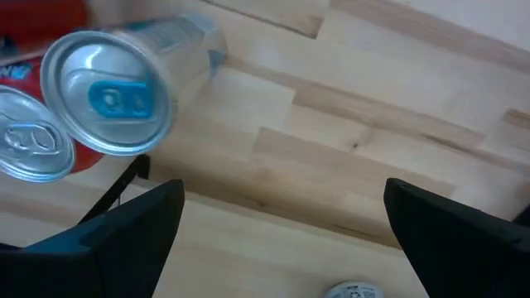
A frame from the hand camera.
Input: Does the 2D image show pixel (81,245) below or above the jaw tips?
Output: Below
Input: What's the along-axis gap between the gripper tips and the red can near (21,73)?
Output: 1.4 inches
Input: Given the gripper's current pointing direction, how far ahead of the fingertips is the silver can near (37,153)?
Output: 1.2 inches
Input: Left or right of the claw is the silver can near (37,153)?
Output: Left
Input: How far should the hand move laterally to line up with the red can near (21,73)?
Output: 5.0 inches left
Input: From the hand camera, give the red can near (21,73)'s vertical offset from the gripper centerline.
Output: 1.8 inches up
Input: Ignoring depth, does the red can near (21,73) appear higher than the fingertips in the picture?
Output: Yes
